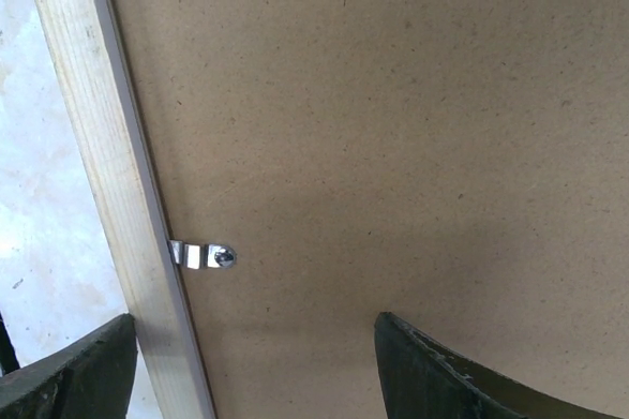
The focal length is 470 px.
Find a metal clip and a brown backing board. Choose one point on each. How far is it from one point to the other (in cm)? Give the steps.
Metal clip: at (192, 256), depth ≈ 14.6 cm
Brown backing board: at (445, 160), depth ≈ 12.9 cm
Offset across the image ≈ 7.8 cm
Depth offset = 14.6 - 12.9 = 1.7 cm
Straight-line distance = √(offset across the image² + depth offset²) = √(7.8² + 1.7²) = 8.0 cm
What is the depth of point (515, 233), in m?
0.135
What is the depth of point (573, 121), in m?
0.121
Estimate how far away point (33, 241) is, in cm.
15.9
